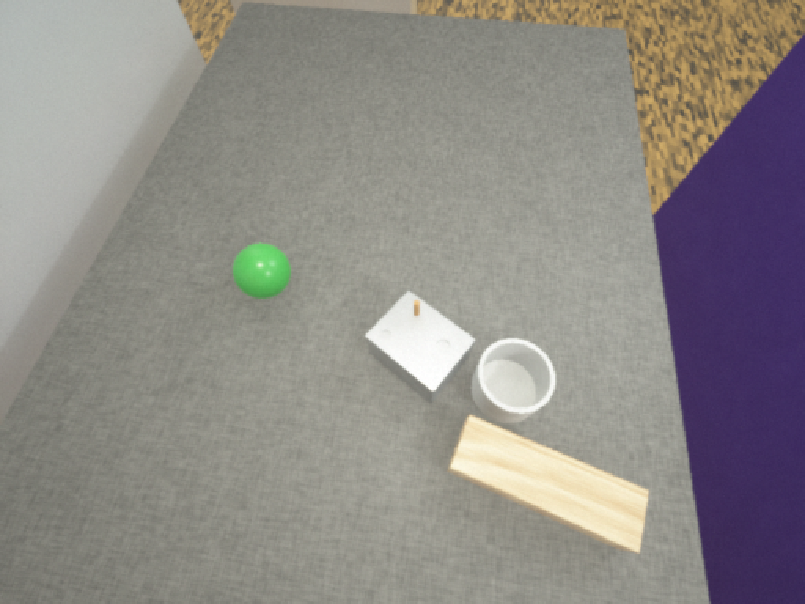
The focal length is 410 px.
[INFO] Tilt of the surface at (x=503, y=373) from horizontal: 0°
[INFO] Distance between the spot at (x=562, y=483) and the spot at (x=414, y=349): 15.7 cm
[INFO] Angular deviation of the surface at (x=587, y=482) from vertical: 90°
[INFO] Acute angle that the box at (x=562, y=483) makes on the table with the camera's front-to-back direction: 65°
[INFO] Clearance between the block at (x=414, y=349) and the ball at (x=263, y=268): 10.9 cm
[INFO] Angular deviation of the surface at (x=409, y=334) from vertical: 90°
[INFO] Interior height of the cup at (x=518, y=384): 4.7 cm
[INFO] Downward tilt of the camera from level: 63°
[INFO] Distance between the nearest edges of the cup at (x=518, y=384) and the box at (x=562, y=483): 1.3 cm
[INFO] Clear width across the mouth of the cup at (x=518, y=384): 5.8 cm
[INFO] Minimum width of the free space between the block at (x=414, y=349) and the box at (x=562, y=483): 3.4 cm
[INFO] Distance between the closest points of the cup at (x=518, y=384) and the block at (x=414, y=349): 1.3 cm
